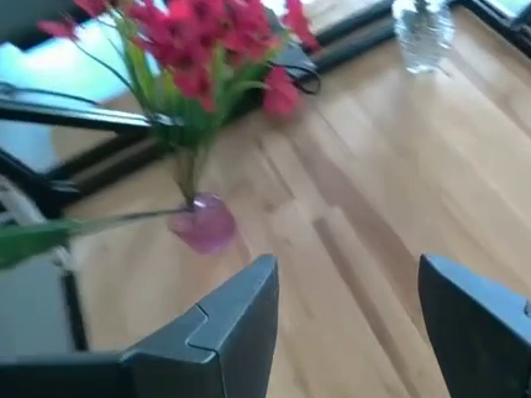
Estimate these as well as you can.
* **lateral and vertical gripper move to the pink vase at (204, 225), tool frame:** 0.15 m to the left; 0.14 m down
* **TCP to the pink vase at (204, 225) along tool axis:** 0.35 m
